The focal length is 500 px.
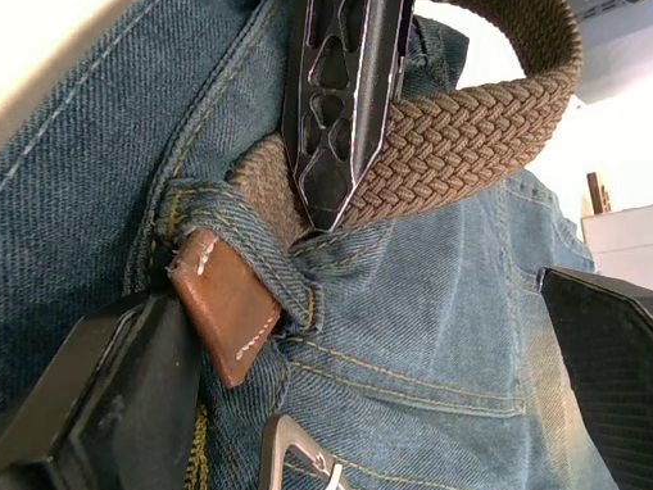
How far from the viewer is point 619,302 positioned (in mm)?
75

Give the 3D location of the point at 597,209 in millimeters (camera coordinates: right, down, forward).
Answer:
(307, -40, 561)

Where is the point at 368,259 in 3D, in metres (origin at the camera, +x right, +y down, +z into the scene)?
(0.013, 0.004, 0.153)

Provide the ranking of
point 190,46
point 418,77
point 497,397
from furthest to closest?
point 497,397 → point 418,77 → point 190,46

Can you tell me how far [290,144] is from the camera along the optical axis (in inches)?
4.89

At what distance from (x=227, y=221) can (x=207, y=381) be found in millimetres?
31

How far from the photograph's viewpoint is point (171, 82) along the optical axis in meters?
0.10

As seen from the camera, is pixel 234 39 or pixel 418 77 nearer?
pixel 234 39

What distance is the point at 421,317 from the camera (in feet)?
0.59

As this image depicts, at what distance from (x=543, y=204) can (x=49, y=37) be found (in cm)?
33.4

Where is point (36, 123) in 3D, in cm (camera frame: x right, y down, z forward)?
(-4.8, -2.0, 8.4)

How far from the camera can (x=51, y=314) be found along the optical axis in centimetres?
8.2

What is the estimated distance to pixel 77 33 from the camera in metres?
0.10

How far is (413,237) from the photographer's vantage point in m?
0.19

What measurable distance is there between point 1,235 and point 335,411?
0.09 meters

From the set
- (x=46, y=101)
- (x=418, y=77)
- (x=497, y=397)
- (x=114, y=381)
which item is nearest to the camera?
(x=114, y=381)

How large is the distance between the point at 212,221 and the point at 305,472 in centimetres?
5.8

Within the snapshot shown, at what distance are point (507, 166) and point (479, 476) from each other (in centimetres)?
11.5

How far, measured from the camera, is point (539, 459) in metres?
0.25

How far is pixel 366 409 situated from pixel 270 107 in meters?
0.09

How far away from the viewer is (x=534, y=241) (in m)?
0.33
